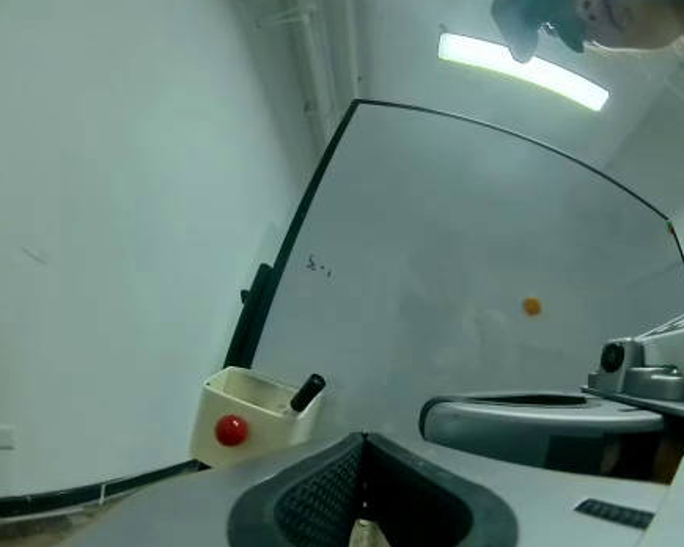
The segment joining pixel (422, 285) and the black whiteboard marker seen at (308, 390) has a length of 0.257m.
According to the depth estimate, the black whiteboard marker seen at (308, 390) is 0.214m from the camera.
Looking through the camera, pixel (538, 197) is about 0.487m away.
